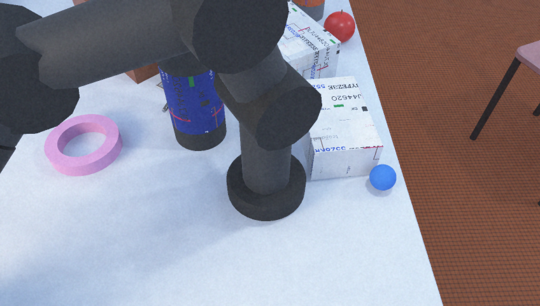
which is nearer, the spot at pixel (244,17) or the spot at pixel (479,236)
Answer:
spot at pixel (244,17)
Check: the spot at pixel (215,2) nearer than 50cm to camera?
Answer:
Yes
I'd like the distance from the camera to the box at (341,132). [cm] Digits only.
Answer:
60.8
